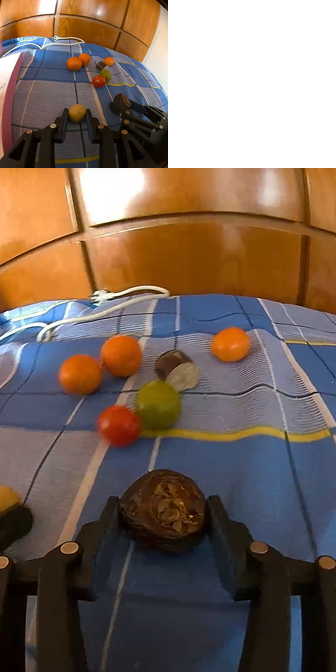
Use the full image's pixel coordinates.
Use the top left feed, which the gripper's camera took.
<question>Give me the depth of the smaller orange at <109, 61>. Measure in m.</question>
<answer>0.270 m</answer>
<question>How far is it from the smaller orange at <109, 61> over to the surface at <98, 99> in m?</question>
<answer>0.172 m</answer>
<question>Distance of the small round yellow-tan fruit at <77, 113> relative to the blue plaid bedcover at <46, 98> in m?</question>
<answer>0.066 m</answer>
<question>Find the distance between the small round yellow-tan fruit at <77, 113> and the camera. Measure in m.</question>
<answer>0.103 m</answer>
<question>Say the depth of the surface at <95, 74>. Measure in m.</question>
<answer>0.222 m</answer>
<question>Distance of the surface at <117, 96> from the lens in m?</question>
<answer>0.148 m</answer>
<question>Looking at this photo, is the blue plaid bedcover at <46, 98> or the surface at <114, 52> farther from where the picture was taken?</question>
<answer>the surface at <114, 52></answer>
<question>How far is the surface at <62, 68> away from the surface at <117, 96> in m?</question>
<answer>0.151 m</answer>
